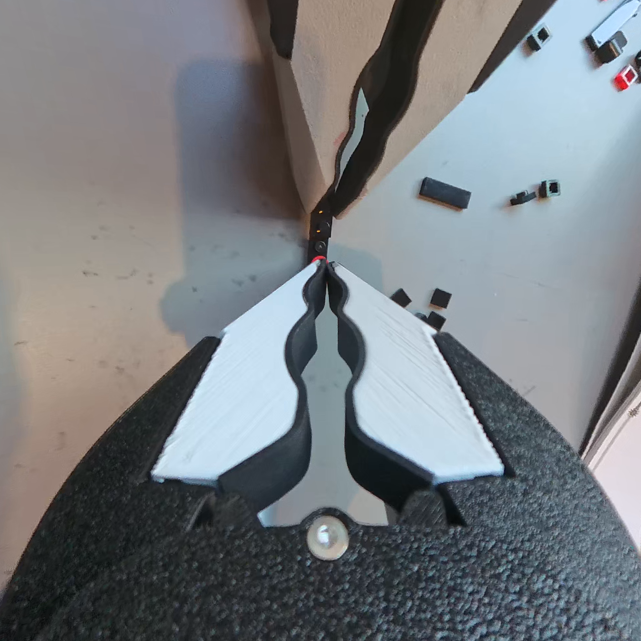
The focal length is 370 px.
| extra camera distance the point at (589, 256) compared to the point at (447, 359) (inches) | 4 |
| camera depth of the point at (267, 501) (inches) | 3 |
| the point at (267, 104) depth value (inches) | 6 |
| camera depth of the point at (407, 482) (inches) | 3 |
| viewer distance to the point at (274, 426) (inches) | 3 |
